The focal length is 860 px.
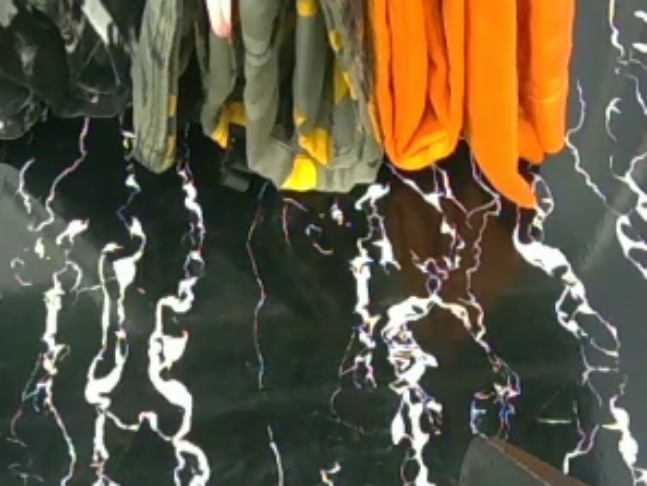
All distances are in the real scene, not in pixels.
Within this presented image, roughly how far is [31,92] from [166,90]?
129 millimetres

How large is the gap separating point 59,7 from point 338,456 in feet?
0.911

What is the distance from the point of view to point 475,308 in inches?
19.04

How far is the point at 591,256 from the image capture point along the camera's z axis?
490 millimetres

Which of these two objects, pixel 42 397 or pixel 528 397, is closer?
pixel 528 397

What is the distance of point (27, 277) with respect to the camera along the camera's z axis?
52.5cm

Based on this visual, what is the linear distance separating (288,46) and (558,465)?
249 millimetres

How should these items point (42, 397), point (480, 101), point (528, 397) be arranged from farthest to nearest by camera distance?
1. point (42, 397)
2. point (528, 397)
3. point (480, 101)

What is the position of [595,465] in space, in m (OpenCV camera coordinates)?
(0.138, 0.114, 0.440)

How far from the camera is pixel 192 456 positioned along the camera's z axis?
46.4cm

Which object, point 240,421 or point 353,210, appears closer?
point 240,421

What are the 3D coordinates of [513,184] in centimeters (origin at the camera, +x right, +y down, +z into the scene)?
(9.8, -2.9, 46.7)

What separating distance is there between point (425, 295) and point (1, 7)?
27.1 cm

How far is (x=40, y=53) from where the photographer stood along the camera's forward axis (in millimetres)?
472

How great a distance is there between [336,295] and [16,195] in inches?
8.89

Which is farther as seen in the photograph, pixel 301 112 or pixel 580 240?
pixel 580 240

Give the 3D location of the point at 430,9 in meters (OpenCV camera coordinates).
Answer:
(0.047, -0.103, 0.405)

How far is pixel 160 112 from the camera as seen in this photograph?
1.450 feet

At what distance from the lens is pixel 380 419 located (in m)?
0.462

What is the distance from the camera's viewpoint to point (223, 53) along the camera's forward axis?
0.408 metres

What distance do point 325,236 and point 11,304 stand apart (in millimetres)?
200

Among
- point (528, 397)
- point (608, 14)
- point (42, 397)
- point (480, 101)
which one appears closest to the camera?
point (480, 101)

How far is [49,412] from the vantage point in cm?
48.4
